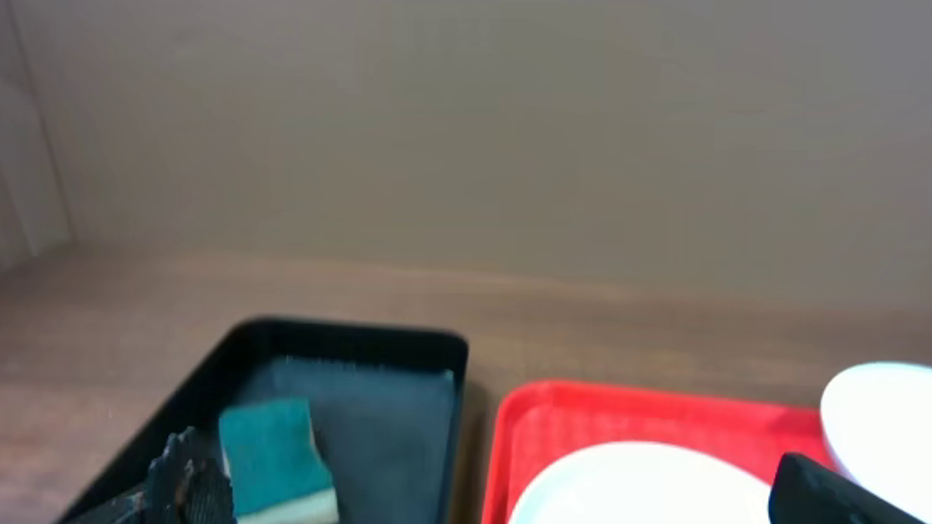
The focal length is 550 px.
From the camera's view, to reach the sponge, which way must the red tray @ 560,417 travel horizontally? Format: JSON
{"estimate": "left"}
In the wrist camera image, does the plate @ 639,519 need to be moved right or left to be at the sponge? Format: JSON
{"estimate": "left"}
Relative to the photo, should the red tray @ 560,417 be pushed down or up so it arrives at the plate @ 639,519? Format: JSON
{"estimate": "down"}
